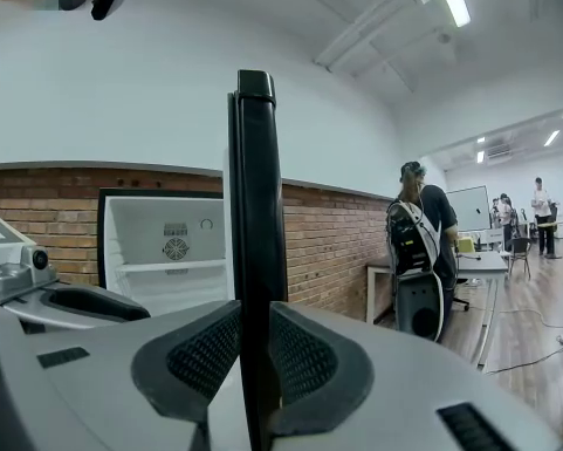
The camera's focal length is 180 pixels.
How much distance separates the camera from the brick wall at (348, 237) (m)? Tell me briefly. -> About 1.539 m.
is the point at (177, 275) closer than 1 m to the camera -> Yes.
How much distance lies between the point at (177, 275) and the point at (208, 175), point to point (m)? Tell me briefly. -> Around 0.522 m, point to point.
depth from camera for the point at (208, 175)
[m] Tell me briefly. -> Maybe 0.839 m.
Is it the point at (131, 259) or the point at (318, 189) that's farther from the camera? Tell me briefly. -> The point at (318, 189), it's more distant.
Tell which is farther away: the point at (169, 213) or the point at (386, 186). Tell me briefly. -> The point at (386, 186) is further away.
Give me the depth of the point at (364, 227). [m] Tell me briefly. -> It's 1.717 m away.
